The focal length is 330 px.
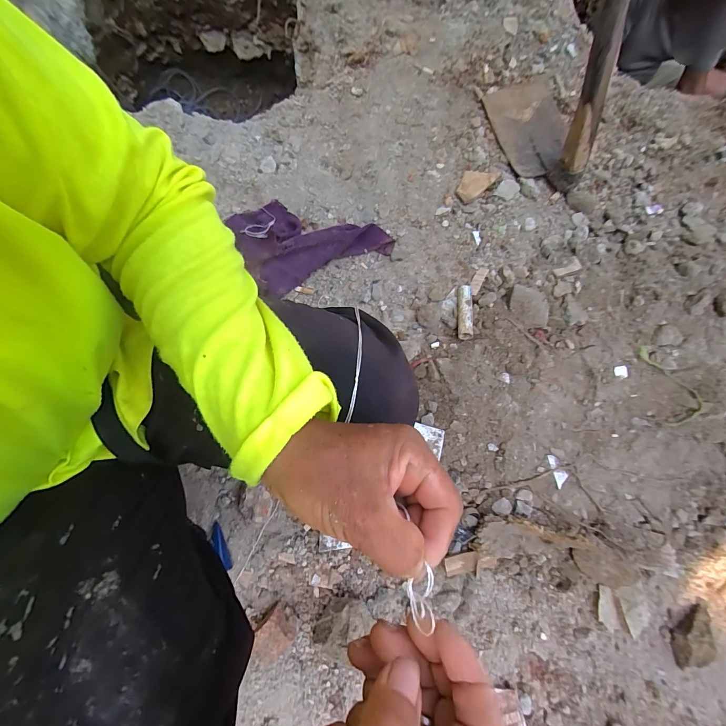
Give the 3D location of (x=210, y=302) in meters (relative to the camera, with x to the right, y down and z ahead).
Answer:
(-0.097, -0.039, 0.212)

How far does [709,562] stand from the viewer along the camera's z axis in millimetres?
573

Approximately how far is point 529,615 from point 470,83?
3.380 ft

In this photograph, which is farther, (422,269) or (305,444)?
(422,269)

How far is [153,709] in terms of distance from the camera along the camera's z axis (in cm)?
18.5

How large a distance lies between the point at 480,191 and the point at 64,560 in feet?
2.618

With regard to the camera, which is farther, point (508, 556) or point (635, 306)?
point (635, 306)

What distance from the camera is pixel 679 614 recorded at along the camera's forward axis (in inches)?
21.98

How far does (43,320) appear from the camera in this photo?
18.2 centimetres

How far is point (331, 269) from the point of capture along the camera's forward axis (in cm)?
64.9

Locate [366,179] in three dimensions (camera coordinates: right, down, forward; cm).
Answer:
(0.7, -37.9, 68.4)

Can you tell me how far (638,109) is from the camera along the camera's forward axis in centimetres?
72.2

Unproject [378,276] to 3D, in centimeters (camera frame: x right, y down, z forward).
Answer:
(3.0, -16.9, 65.2)

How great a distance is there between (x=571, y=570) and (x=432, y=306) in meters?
0.504

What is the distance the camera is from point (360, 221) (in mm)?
670

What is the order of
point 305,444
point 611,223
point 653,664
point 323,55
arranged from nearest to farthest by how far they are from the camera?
point 305,444
point 653,664
point 611,223
point 323,55

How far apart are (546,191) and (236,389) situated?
765 millimetres

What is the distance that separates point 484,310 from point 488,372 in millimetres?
114

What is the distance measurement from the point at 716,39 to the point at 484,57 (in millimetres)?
951

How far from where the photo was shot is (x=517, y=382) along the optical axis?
588 millimetres

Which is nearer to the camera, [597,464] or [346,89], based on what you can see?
[597,464]

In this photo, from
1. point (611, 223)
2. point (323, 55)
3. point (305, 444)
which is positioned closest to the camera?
point (305, 444)

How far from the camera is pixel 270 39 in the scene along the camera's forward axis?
1.317 metres
